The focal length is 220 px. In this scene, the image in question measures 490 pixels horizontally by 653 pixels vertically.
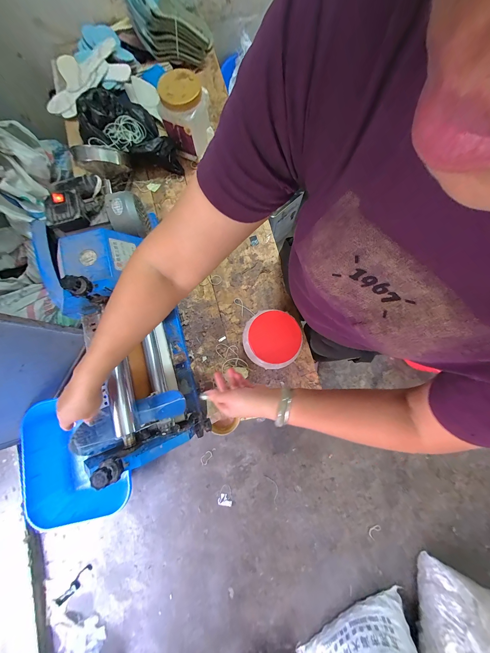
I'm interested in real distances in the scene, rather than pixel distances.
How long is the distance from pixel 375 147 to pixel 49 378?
5.276 feet

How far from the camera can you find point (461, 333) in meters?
0.182

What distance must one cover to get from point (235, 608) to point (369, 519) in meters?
0.834

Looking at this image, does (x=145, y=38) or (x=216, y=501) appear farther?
(x=216, y=501)

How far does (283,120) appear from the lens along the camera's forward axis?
0.163 m

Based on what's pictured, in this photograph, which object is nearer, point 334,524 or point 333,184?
point 333,184

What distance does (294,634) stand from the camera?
3.646ft

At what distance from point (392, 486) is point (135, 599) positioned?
4.873ft

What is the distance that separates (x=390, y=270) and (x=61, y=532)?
1.906 meters

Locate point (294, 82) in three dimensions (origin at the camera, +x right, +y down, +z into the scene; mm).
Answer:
(32, -160, 146)

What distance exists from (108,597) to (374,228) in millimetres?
1958

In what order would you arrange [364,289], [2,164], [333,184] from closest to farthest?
1. [333,184]
2. [364,289]
3. [2,164]

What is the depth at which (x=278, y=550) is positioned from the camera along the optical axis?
3.811 ft

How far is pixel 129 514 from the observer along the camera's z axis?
1.224m

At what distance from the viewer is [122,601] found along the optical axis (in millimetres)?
1147

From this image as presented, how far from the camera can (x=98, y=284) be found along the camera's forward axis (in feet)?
1.480

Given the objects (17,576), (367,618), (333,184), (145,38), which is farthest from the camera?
(17,576)

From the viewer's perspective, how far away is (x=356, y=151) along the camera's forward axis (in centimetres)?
16.2

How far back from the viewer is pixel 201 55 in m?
0.847

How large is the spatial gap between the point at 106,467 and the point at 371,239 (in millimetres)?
489

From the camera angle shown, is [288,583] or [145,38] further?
[288,583]

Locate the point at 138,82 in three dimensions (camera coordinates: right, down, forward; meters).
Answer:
(-0.365, -0.834, 0.758)

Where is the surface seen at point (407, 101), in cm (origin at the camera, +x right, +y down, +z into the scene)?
(10.0, -13.9, 13.7)
